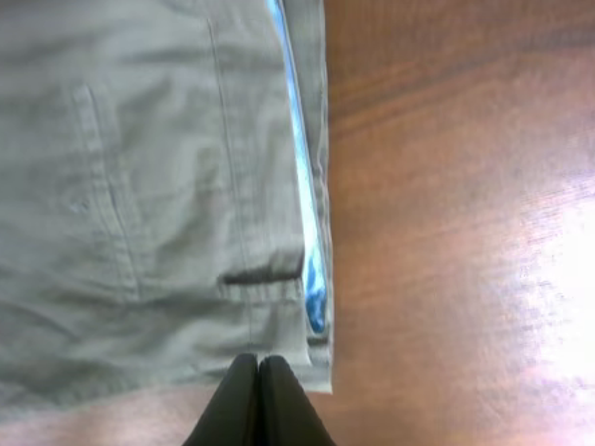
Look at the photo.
Input: Say the depth of the cloth at [66, 117]. [centimeters]
Output: around 27.0 cm
Input: Is the cloth at [66, 117] leftward or rightward of the gripper?
Output: left
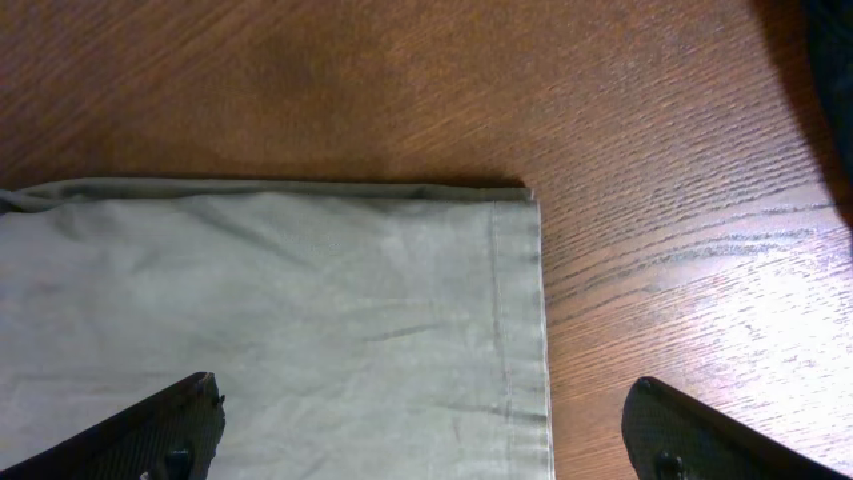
Input: Say the depth of the cloth at [341, 294]. [centimeters]
Output: around 21.0 cm
Input: Is the cloth at [341, 294] leftward or rightward of the gripper?
Output: left
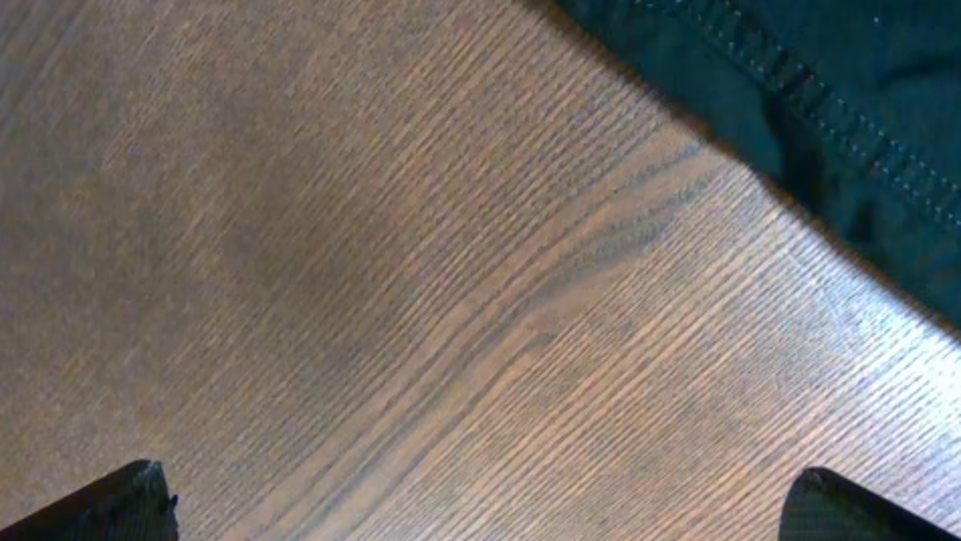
Input: Say the depth of the cloth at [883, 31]. [centimeters]
Output: around 17.1 cm
Input: Is the cloth leftward or rightward of the gripper?
Output: right
